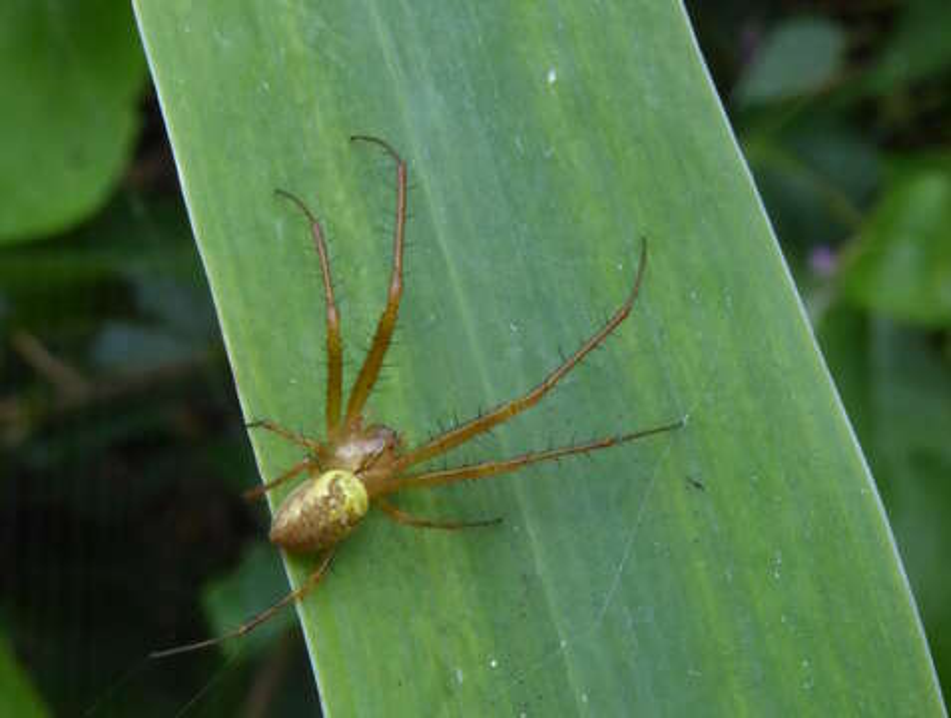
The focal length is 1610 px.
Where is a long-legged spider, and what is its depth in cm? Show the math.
Location: (379, 447)
Endpoints: (168, 655), (642, 244)
Apparent span = sqrt((642 - 168)^2 + (655 - 244)^2) = 627 px
Physical span ≈ 3.2 cm
Distance = focal length * physical span / apparent span = 1610 * 3.2 / 627 = 8.2 cm
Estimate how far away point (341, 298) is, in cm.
8.0
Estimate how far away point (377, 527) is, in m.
0.081
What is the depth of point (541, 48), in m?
0.078
